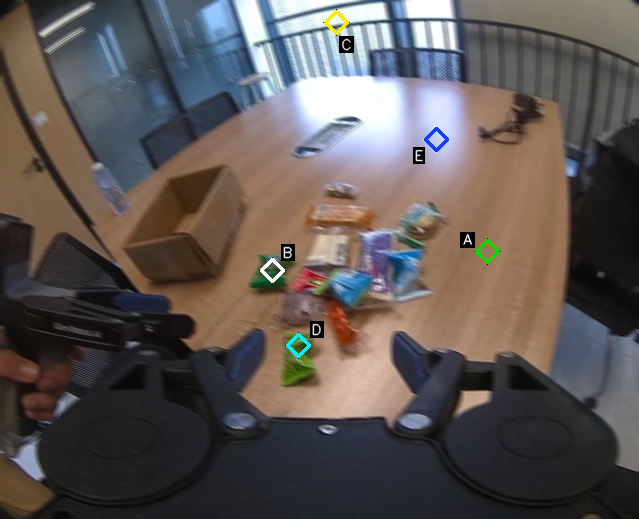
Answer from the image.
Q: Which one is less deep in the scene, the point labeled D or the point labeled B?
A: point labeled D
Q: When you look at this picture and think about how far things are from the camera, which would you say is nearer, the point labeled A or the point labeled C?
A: point labeled A
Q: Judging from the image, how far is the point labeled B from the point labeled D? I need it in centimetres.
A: 13
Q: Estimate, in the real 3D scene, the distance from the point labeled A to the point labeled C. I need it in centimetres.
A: 243
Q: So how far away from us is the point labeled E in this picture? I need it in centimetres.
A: 63
